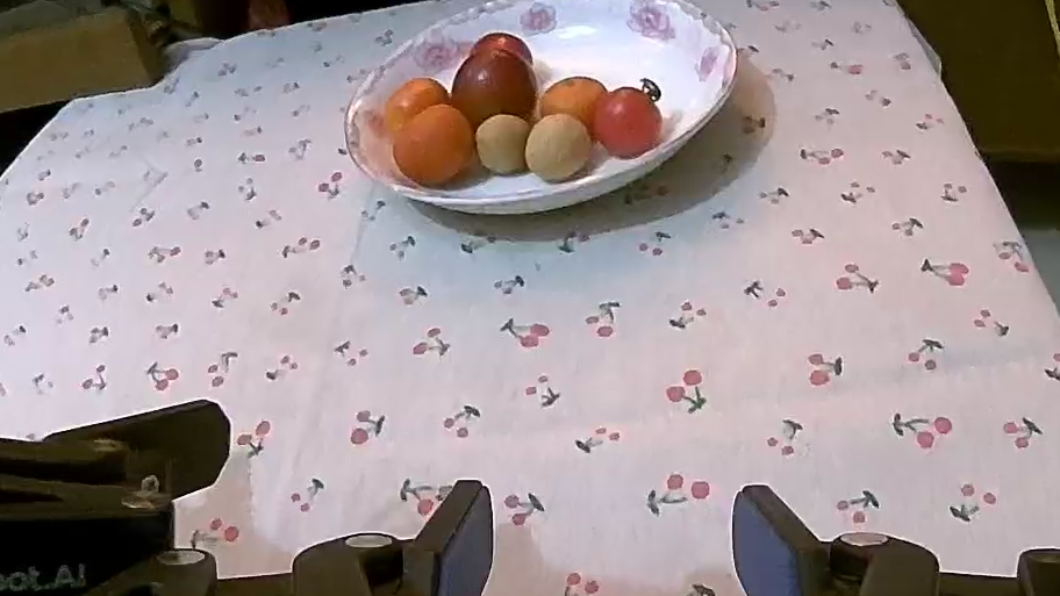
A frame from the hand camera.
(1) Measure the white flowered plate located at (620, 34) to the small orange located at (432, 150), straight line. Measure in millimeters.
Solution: 134
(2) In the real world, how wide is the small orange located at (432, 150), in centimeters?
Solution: 3.6
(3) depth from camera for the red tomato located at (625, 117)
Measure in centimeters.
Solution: 35.9
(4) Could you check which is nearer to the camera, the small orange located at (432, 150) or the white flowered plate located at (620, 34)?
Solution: small orange
